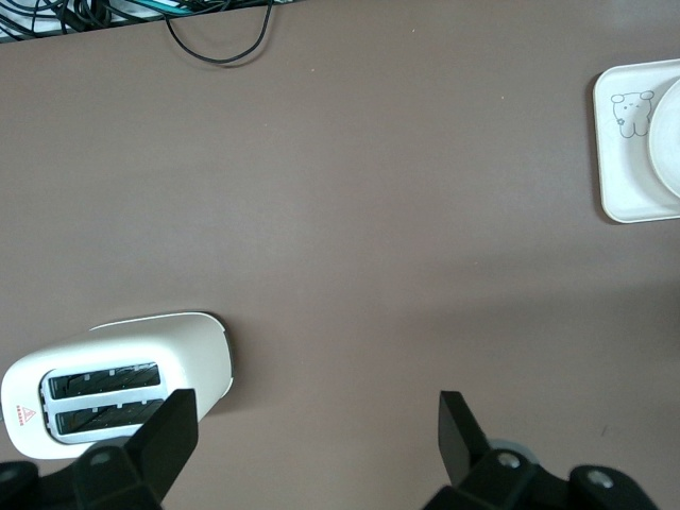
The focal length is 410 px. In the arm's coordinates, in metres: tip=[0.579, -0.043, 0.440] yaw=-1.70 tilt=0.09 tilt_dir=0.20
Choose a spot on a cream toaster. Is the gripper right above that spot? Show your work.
Cream toaster: pixel (116, 373)
Spot straight below the gripper: (346, 300)
Gap right in the picture: about -0.281 m
Gap up in the picture: about -0.073 m
Picture right, in the arm's axes = (cos(yaw), sin(yaw)) = (cos(-1.70), sin(-1.70)) = (-0.129, -0.992)
Picture up, in the arm's axes = (-sin(yaw), cos(yaw)) = (0.992, -0.129)
Move = gap right * picture right + gap up * picture up = -0.281 * (-0.129, -0.992) + (-0.073) * (0.992, -0.129) = (-0.036, 0.288) m
Target = tip + move = (0.579, -0.043) + (-0.036, 0.288) = (0.543, 0.245) m
Distance to move = sqrt((-0.036)^2 + 0.288^2) = 0.290 m
Lined up (within 0.02 m)? 0.290 >= 0.02, so no
